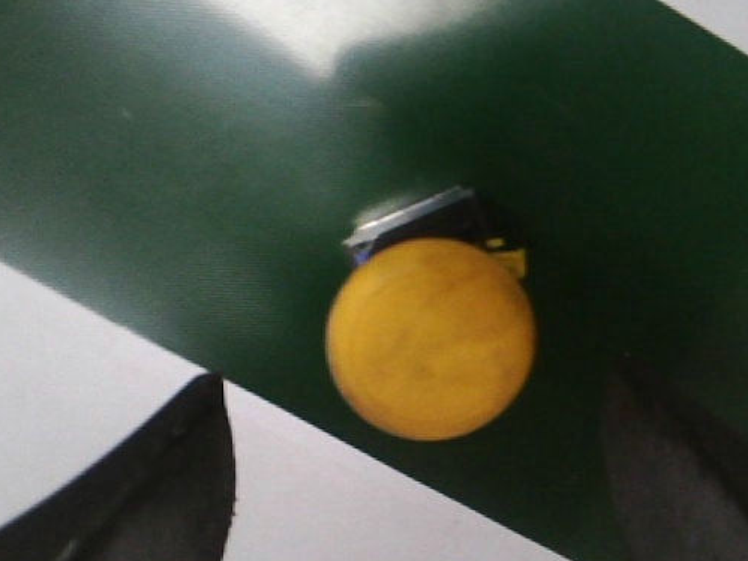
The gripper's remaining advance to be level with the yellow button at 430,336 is 3.5 cm.
